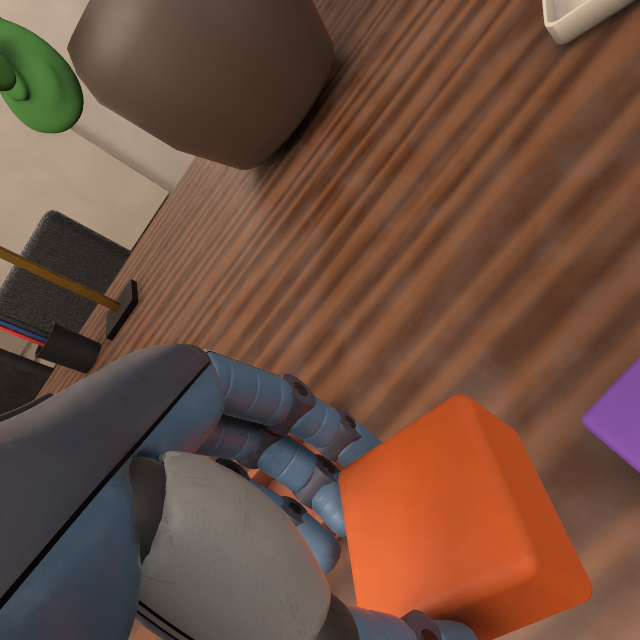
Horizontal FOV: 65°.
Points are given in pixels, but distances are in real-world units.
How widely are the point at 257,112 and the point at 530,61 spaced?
13.98 inches

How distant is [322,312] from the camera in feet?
1.60

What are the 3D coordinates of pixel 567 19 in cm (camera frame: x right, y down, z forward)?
(18.3, -22.2, 37.4)

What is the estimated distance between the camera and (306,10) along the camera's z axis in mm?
654

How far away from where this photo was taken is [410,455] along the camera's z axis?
139 millimetres

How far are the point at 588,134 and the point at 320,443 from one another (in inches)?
12.02

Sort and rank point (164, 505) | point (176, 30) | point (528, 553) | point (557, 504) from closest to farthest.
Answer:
point (164, 505) → point (528, 553) → point (557, 504) → point (176, 30)

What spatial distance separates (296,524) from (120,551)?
97mm

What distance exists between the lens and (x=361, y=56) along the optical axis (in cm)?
69.5

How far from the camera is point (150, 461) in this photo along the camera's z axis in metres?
0.08

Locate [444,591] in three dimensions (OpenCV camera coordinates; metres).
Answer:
(0.028, 0.061, 0.113)

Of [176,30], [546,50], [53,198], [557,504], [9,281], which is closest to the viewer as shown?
[557,504]

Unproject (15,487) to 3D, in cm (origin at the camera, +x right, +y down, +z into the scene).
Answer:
(-3.7, 2.0, 6.1)

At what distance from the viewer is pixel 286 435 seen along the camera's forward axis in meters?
0.16

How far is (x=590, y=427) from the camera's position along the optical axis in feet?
0.74

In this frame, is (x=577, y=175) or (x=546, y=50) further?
(x=546, y=50)

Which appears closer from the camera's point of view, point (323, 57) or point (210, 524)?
point (210, 524)

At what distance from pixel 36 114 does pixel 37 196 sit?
2.81 m

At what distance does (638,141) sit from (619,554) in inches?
9.32

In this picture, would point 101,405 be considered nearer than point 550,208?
Yes

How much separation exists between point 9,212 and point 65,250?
173.0cm

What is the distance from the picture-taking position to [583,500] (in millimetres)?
243

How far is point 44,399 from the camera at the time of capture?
0.295ft
